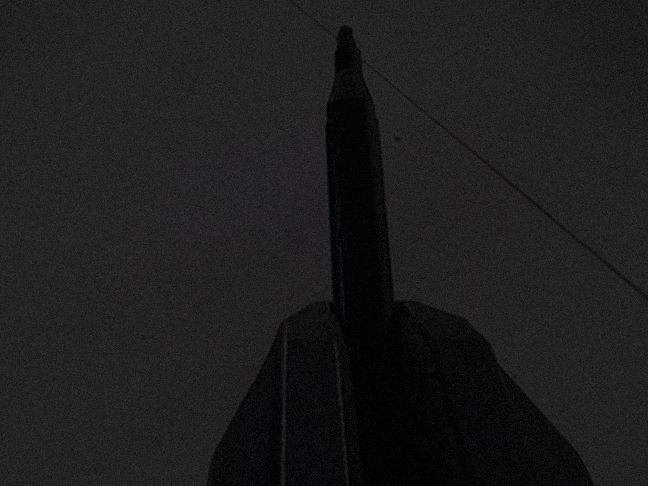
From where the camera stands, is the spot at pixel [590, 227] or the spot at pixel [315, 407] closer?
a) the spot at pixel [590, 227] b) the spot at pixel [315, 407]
b)
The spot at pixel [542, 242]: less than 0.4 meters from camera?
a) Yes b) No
a)
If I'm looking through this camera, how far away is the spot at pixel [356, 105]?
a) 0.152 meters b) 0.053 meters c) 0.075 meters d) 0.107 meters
d)
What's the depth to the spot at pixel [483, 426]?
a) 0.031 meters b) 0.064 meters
b)
